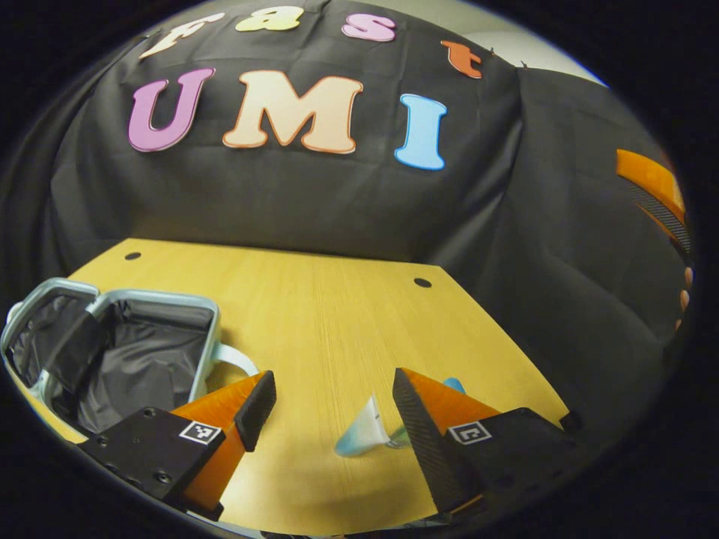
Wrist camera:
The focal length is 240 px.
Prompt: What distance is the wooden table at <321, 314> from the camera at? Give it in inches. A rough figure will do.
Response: ~17 in

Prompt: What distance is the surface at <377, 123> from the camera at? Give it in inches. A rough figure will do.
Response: ~21 in

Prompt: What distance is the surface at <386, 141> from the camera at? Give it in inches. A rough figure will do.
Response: ~22 in

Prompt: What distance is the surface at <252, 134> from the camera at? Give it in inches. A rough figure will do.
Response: ~18 in

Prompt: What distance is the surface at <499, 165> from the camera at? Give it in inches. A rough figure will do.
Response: ~26 in

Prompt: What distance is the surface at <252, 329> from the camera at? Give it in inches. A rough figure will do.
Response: ~14 in

